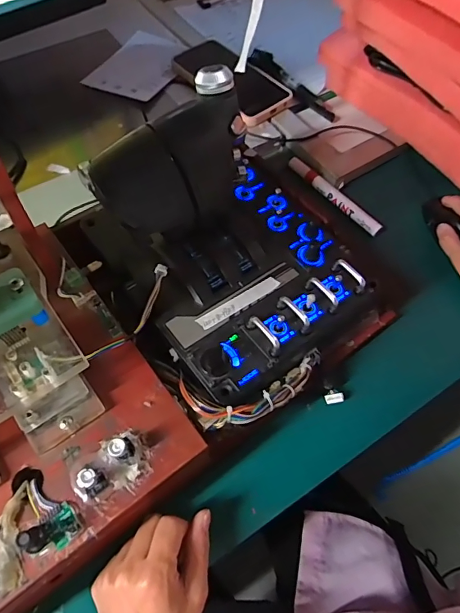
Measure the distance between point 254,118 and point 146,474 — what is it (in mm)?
442

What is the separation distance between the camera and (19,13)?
52.3 centimetres

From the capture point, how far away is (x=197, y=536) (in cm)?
30.4

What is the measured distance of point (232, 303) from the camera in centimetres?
35.8

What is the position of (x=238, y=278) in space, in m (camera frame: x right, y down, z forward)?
(0.007, -0.024, 0.370)

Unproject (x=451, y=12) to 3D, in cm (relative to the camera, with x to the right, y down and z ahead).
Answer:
(21.1, -28.0, 40.8)

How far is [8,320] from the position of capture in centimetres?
24.7

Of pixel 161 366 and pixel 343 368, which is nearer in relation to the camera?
pixel 161 366

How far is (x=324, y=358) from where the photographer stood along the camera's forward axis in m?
0.39

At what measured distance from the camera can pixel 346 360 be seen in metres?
0.40

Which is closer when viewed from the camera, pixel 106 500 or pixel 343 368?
pixel 106 500

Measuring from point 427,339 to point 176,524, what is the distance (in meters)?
0.29

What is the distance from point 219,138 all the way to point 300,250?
11.9cm

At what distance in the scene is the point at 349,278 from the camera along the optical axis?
364 millimetres

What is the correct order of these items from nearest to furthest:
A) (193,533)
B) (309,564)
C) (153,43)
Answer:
(193,533) < (309,564) < (153,43)

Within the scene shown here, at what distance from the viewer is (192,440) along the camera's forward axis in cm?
29.5

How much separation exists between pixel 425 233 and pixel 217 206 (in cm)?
25.6

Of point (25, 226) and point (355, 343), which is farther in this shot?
point (355, 343)

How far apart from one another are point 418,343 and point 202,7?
2.120 feet

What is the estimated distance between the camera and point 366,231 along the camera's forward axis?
19.24 inches

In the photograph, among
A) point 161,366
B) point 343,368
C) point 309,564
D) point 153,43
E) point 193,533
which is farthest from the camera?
point 153,43

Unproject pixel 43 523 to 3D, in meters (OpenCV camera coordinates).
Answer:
(-0.115, 0.134, 0.264)

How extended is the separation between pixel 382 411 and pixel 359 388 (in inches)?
1.10
